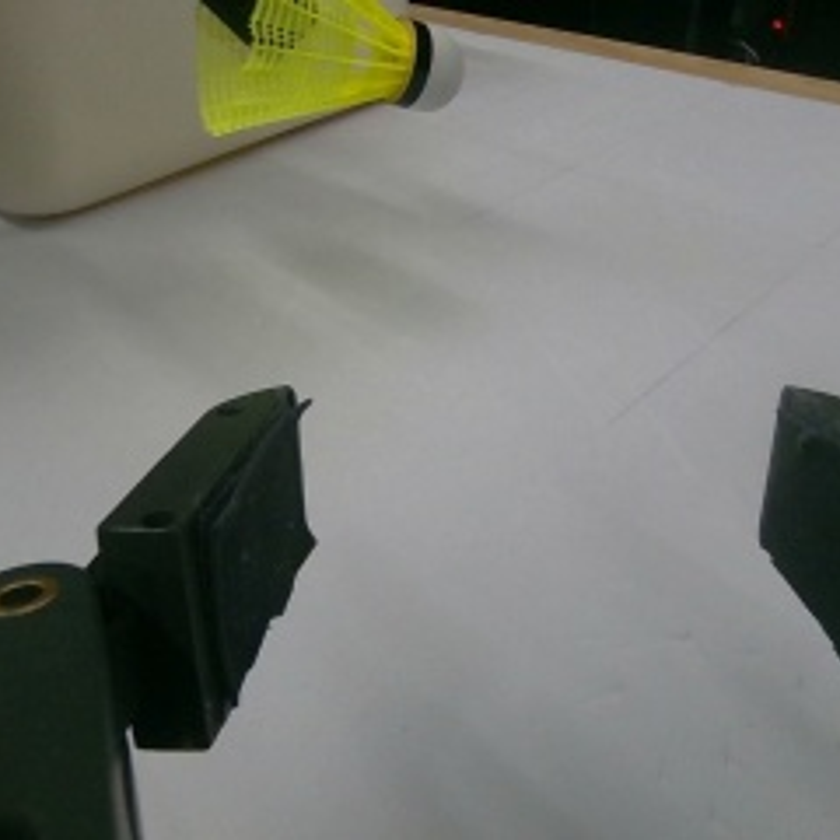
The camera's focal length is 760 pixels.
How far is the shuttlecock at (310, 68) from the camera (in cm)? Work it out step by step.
True size ≈ 7.9 cm
Endpoints: (201, 68), (460, 68)
Size in pixels = 460 - 201 = 259 px
Depth = focal length × true size / size in pixels = 760 × 7.9 / 259 = 23.2 cm
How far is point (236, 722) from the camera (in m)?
0.149
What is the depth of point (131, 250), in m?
0.302
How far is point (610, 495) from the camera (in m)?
0.191
